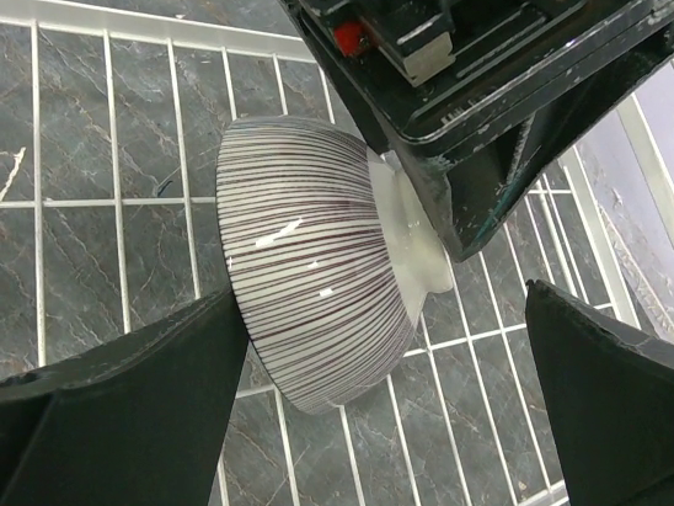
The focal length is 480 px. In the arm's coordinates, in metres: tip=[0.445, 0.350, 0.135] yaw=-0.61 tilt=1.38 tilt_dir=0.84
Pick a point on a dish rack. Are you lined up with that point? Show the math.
Dish rack: pixel (337, 495)
Where the gripper would land if lowered vertically: (387, 293)
Gap right in the image ~ 0.045 m (measured in the arm's xy plane; from this camera angle, the point appears left of the landing spot)
Gap up in the image ~ -0.060 m
Image right, in the arm's axes = (cos(yaw), sin(yaw)) = (cos(-0.61), sin(-0.61)) = (0.820, -0.573)
Image up, in the arm's axes = (-sin(yaw), cos(yaw)) = (0.573, 0.820)
Move = gap right * image right + gap up * image up = 0.045 * (0.820, -0.573) + (-0.060) * (0.573, 0.820) = (0.003, -0.075) m
New position = tip + move = (0.445, 0.350) + (0.003, -0.075) = (0.448, 0.275) m
Length of the move = sqrt(0.003**2 + (-0.075)**2) = 0.075 m
Lined up (within 0.02 m)? 0.075 >= 0.02, so no
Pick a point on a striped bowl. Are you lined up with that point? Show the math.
Striped bowl: pixel (335, 256)
Where the gripper would land if lowered vertically: (387, 293)
Gap right in the image ~ -0.025 m
Gap up in the image ~ 0.001 m
Image right, in the arm's axes = (cos(yaw), sin(yaw)) = (cos(-0.61), sin(-0.61)) = (0.820, -0.573)
Image up, in the arm's axes = (-sin(yaw), cos(yaw)) = (0.573, 0.820)
Move = gap right * image right + gap up * image up = -0.025 * (0.820, -0.573) + 0.001 * (0.573, 0.820) = (-0.020, 0.015) m
New position = tip + move = (0.445, 0.350) + (-0.020, 0.015) = (0.425, 0.365) m
Length of the move = sqrt((-0.020)**2 + 0.015**2) = 0.025 m
Lined up (within 0.02 m)? 0.025 >= 0.02, so no
